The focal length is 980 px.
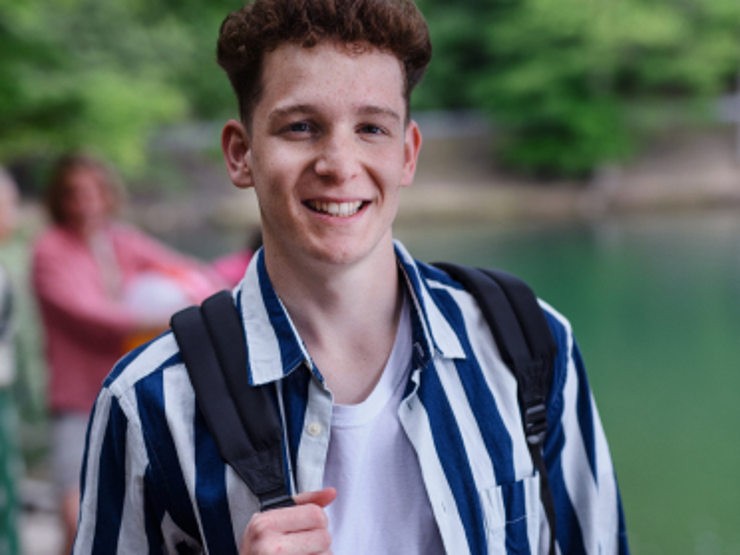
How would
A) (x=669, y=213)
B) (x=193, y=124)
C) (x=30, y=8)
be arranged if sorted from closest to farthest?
(x=30, y=8) → (x=193, y=124) → (x=669, y=213)

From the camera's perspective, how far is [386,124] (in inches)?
49.3

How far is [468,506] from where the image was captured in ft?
4.04

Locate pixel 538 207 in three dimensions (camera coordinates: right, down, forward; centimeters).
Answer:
(452, -188, 2637)

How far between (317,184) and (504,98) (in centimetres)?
2797

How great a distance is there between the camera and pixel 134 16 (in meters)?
7.49

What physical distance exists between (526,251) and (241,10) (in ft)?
59.5

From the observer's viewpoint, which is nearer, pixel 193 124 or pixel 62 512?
pixel 62 512

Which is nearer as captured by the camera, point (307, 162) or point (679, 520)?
point (307, 162)

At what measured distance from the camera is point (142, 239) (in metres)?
3.86

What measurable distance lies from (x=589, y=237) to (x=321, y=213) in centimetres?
2062

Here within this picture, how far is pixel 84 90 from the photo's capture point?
801 centimetres

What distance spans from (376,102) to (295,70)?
11 cm

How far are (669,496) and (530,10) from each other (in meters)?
21.9

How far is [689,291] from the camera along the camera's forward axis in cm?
1406

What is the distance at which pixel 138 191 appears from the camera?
2684cm

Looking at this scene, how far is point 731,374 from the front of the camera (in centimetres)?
987

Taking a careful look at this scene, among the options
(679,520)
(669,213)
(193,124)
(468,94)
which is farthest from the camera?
(468,94)

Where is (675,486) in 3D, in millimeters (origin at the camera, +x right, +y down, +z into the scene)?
(2198, 1503, 7056)

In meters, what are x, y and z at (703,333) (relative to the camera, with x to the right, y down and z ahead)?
(3.96, 0.66, 11.64)

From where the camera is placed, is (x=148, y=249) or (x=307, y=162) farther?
(x=148, y=249)

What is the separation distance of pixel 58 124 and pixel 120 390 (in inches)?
278

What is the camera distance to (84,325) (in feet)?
11.2
